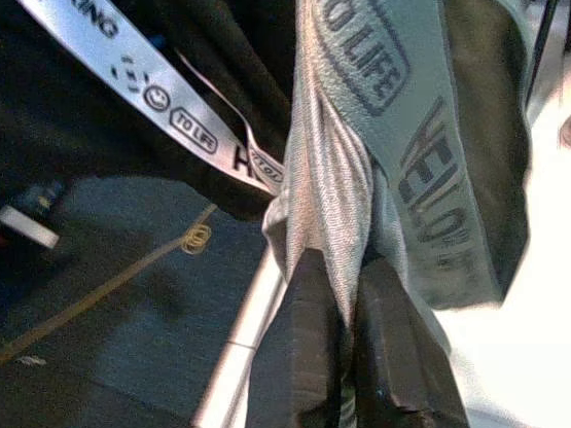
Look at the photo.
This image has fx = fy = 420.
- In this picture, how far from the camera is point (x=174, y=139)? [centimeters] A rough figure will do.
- Approximately 27 centimeters.
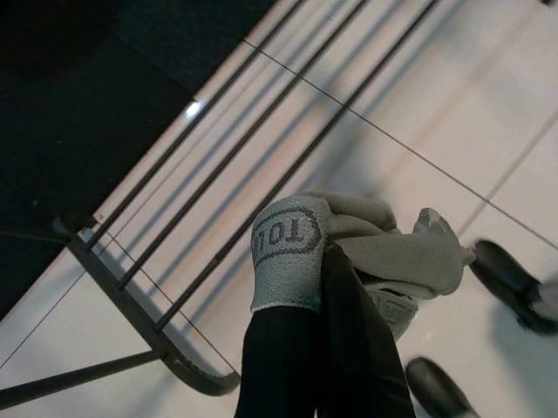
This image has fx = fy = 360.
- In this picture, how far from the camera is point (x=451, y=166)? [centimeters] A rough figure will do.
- Approximately 65 centimeters.
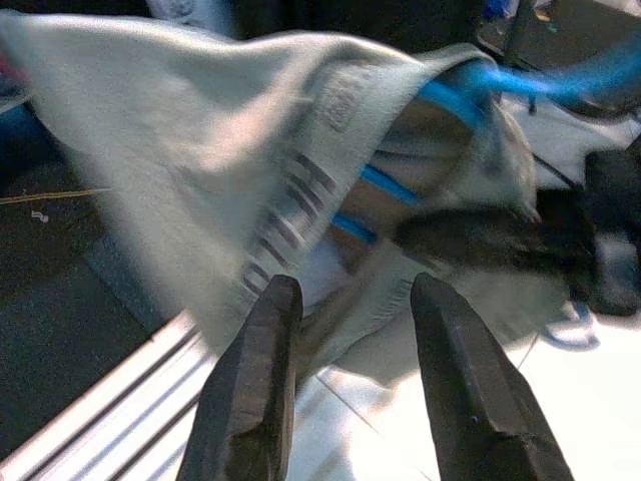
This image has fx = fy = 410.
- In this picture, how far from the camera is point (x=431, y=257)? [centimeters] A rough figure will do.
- Approximately 17 centimeters.
